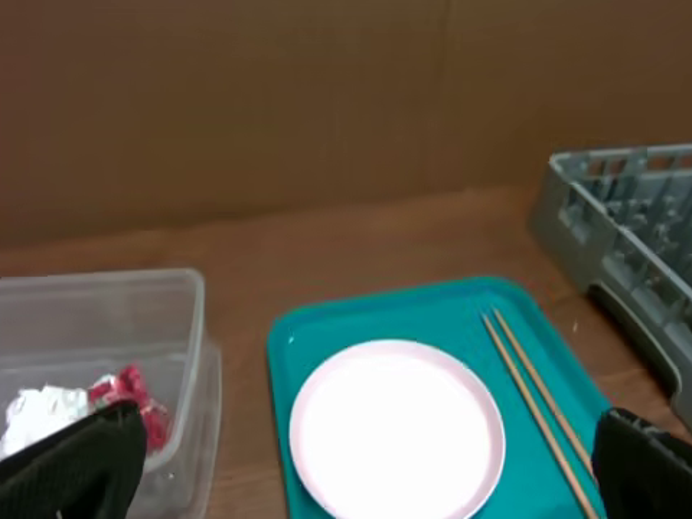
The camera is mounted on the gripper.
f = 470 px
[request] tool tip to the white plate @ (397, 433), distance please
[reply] Roughly 0.345 meters.
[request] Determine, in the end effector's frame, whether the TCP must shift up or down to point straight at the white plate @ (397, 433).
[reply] Down.
